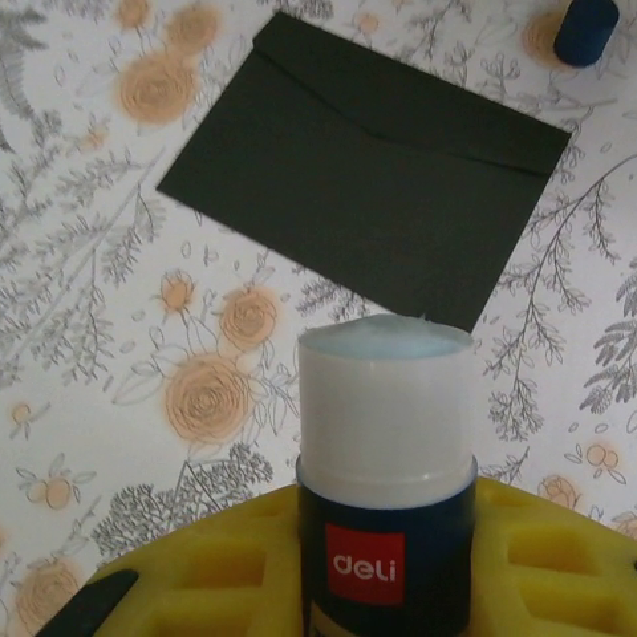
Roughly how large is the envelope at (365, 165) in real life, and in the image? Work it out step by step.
Physical span: about 17.3 cm
Opposite edges: (223, 93), (515, 241)
Span in pixels = sqrt((515 - 223)^2 + (241 - 93)^2) = 327 px
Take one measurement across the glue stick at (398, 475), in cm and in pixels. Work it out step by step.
Physical span: about 2.4 cm
Opposite edges: (297, 475), (475, 475)
Span in pixels = 475 - 297 = 178 px
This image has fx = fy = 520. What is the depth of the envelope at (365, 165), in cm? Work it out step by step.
Depth = focal length * physical span / span in pixels = 520 * 17.3 / 327 = 27.5 cm
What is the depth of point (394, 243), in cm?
25.1
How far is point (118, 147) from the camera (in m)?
0.273
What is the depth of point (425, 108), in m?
0.268
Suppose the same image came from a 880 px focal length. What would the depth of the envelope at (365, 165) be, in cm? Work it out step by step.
Depth = focal length * physical span / span in pixels = 880 * 17.3 / 327 = 46.6 cm
